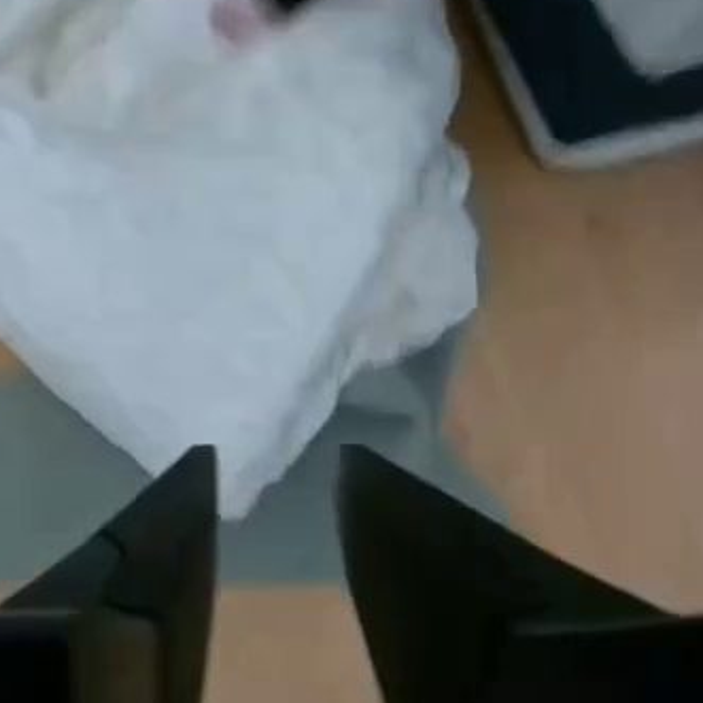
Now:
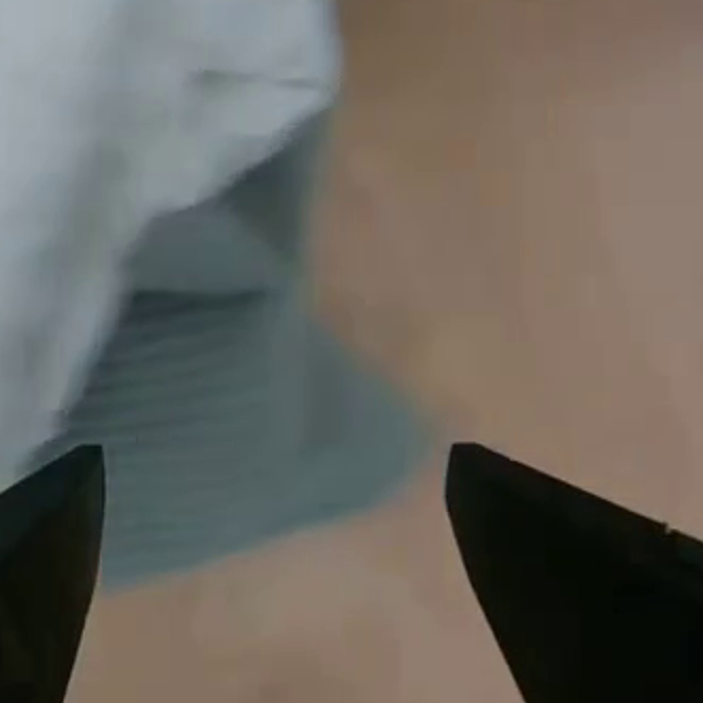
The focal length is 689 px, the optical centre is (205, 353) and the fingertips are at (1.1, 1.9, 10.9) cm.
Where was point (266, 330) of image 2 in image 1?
[415, 444]
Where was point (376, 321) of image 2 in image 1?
[488, 448]
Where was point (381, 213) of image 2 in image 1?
[501, 386]
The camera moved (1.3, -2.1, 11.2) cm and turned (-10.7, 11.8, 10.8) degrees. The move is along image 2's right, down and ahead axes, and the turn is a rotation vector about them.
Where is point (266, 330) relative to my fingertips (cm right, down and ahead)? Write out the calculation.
Match in image 1: (415, 444)
Lens distortion: small
Without the rotation = (415, 444) rotated by (10.7, -11.8, -10.8) degrees = (268, 288)
Disparity in y = 288 - 330 = -42 px
Pixels from centre = 288 - 353 = -65 px
Depth = (focal length · move down - pixels from centre · move ahead) / disparity = (689 · (-2.1) - (-65) · 11.2) / (-42) = (-1446.9 - (-728)) / (-42) = -718.9 / (-42) = 17.1 cm
Right of the camera = (x - centre x) · depth / focal length = (266 - 205) · 17.1 / 689 = 1.5 cm
Down from the camera = (y - centre y) · depth / focal length = (330 - 353) · 17.1 / 689 = -0.6 cm
From the fingertips = (right, down, depth) - fingertips = (1.5, -0.6, 17.1) - (1.1, 1.9, 10.9) = (0.4, -2.5, 6.2) cm
Between the fingers? no
